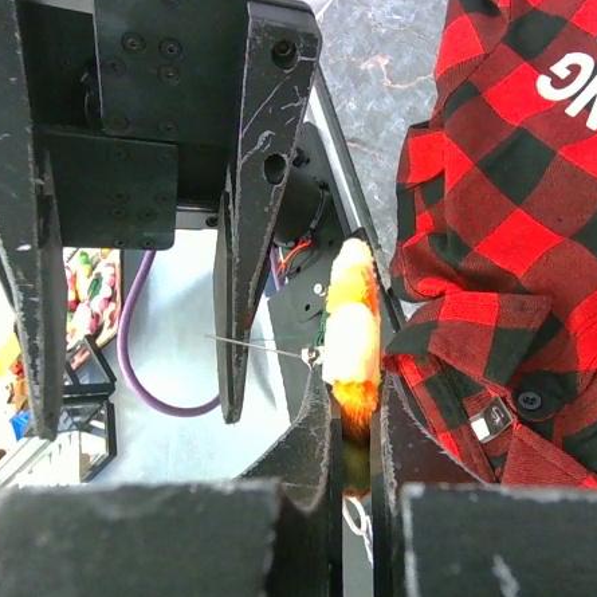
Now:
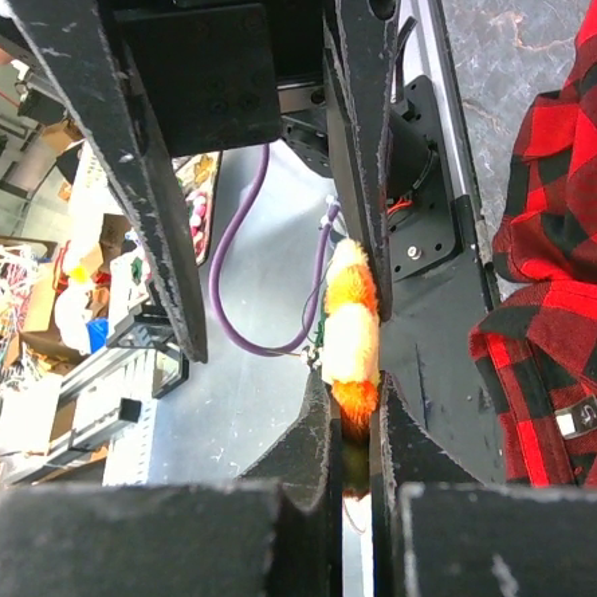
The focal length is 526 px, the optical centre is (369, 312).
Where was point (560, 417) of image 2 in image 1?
[474, 423]
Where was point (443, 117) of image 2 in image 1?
[331, 158]
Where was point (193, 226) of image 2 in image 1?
[104, 297]
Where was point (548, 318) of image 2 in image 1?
[445, 331]
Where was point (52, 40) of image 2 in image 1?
moved
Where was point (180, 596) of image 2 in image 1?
on the gripper
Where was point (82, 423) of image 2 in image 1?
hidden
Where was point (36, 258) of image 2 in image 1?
out of view
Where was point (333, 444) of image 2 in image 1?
on the gripper
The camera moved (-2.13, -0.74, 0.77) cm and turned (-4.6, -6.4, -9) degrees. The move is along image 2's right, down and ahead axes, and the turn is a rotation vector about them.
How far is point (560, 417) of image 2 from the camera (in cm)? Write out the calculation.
In image 1: (474, 423)
Lens distortion: small
Corrected for the turn = (474, 423) rotated by (4.6, 6.4, 9) degrees = (519, 402)
Shift in x = 519 - 560 = -41 px
Pixels from centre = 519 - 369 = 150 px
Depth = (focal length * move right - pixels from centre * move ahead) / shift = (526 * (-2.13) - 150 * 0.77) / (-41) = (-1120.38 - 115.5) / (-41) = -1235.88 / (-41) = 30.1 cm
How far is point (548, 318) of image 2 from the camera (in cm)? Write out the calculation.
In image 1: (445, 331)
Lens distortion: small
Corrected for the turn = (445, 331) rotated by (4.6, 6.4, 9) degrees = (505, 305)
Shift in x = 505 - 548 = -43 px
Pixels from centre = 505 - 369 = 136 px
Depth = (focal length * move right - pixels from centre * move ahead) / shift = (526 * (-2.13) - 136 * 0.77) / (-43) = (-1120.38 - 104.72) / (-43) = -1225.1 / (-43) = 28.5 cm
